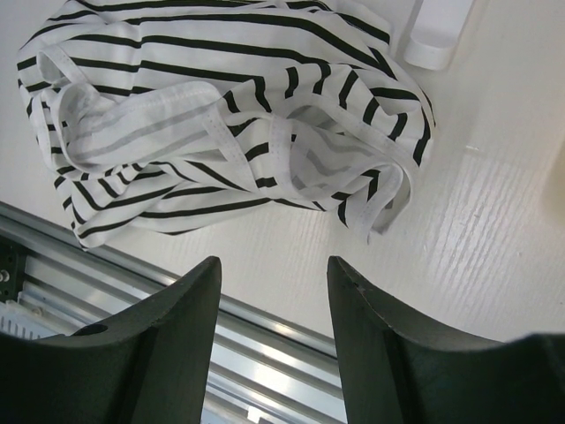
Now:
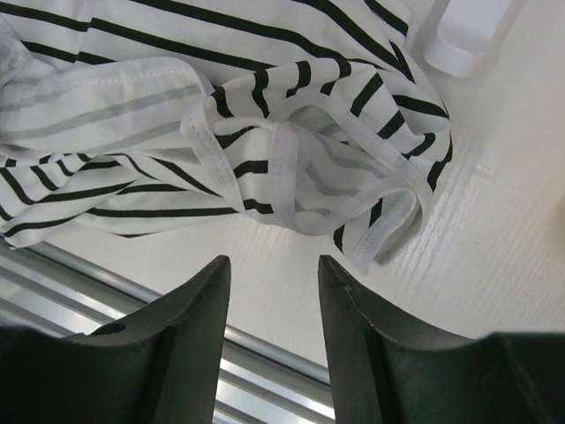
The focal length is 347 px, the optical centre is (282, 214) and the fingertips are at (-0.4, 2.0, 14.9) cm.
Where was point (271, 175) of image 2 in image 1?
[271, 153]
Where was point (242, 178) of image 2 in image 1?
[252, 161]
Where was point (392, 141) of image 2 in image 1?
[376, 126]
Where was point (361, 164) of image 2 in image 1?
[353, 148]
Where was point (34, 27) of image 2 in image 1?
[101, 74]
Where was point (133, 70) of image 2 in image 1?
[171, 93]
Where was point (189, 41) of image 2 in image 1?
[212, 67]
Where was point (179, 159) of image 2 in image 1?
[208, 160]
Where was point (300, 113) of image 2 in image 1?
[302, 113]
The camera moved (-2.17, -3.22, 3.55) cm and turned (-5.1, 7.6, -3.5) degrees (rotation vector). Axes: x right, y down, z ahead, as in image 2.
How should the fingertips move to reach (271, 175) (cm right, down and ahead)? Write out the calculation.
Match in image 1: (271, 153)
Lens distortion: small
With the camera's turn undone = (271, 153) rotated by (5.1, -7.6, 3.5) degrees = (229, 118)
Parallax in y = 118 - 175 = -57 px
Pixels from centre = 118 - 214 = -96 px
Depth = (focal length * move down - pixels from centre * move ahead) / parallax = (347 * (-3.22) - (-96) * 3.55) / (-57) = (-1117.34 - (-340.8)) / (-57) = -776.54 / (-57) = 13.6 cm
Right of the camera = (x - centre x) * depth / focal length = (271 - 282) * 13.6 / 347 = -0.4 cm
Down from the camera = (y - centre y) * depth / focal length = (175 - 214) * 13.6 / 347 = -1.5 cm
From the fingertips = (right, down, depth) - fingertips = (-0.4, -1.5, 13.6) - (-0.4, 2.0, 14.9) = (0.0, -3.5, -1.3) cm
Would closing now pinch that exact spot? no
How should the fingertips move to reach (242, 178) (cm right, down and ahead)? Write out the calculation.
Match in image 1: (252, 161)
Lens distortion: small
With the camera's turn undone = (252, 161) rotated by (5.1, -7.6, 3.5) degrees = (208, 124)
Parallax in y = 124 - 178 = -54 px
Pixels from centre = 124 - 214 = -90 px
Depth = (focal length * move down - pixels from centre * move ahead) / parallax = (347 * (-3.22) - (-90) * 3.55) / (-54) = (-1117.34 - (-319.5)) / (-54) = -797.84 / (-54) = 14.8 cm
Right of the camera = (x - centre x) * depth / focal length = (242 - 282) * 14.8 / 347 = -1.7 cm
Down from the camera = (y - centre y) * depth / focal length = (178 - 214) * 14.8 / 347 = -1.5 cm
From the fingertips = (right, down, depth) - fingertips = (-1.7, -1.5, 14.8) - (-0.4, 2.0, 14.9) = (-1.3, -3.5, -0.1) cm
Would closing now pinch that exact spot? no
